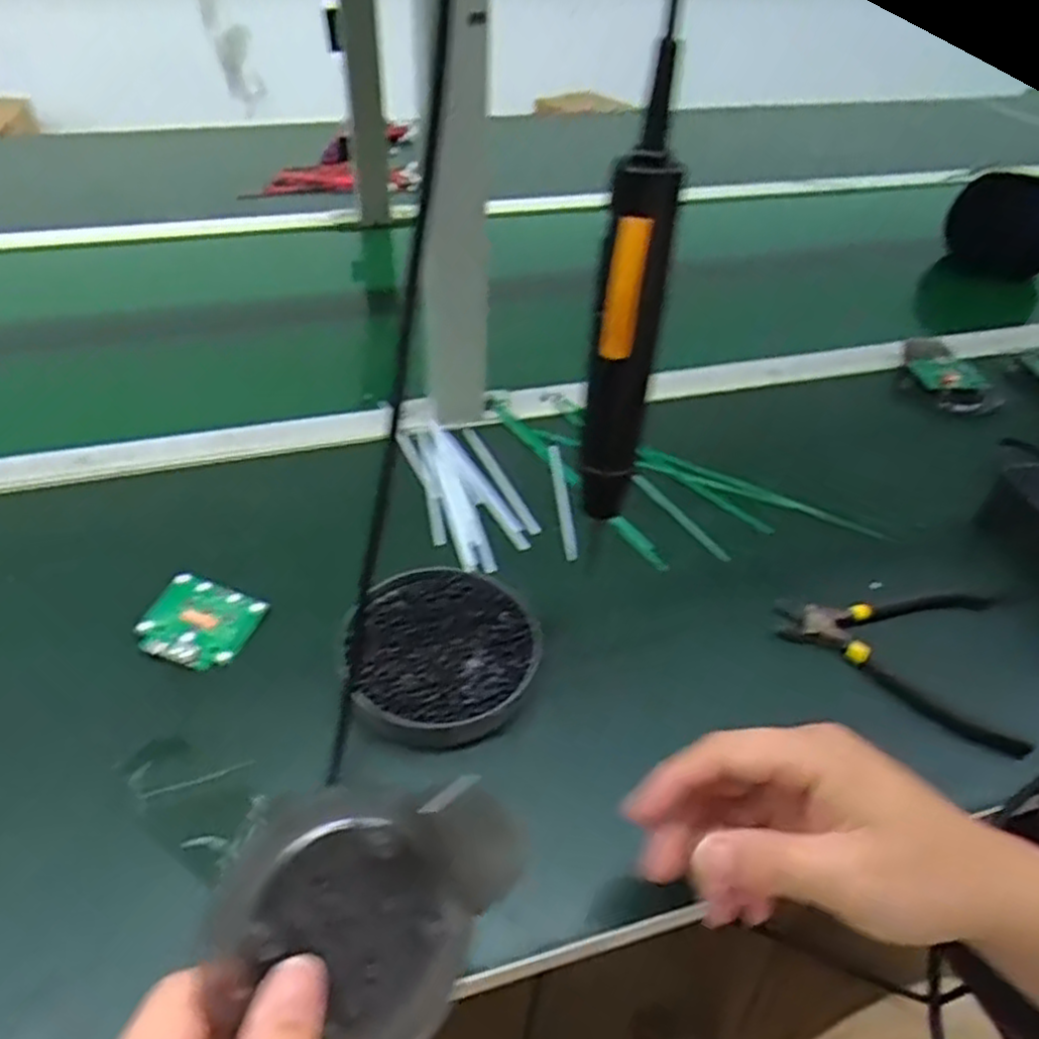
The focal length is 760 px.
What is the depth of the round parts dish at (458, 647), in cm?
44.8
